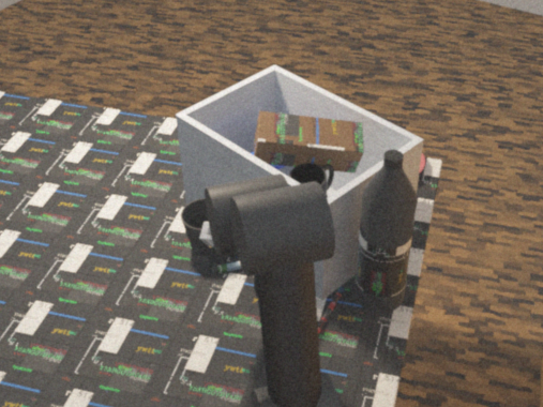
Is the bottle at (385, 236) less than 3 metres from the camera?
Yes.
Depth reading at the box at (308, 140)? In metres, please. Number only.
1.34
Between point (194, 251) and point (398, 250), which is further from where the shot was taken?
point (194, 251)
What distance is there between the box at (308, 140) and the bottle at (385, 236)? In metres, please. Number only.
0.24
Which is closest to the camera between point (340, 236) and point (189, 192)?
point (340, 236)
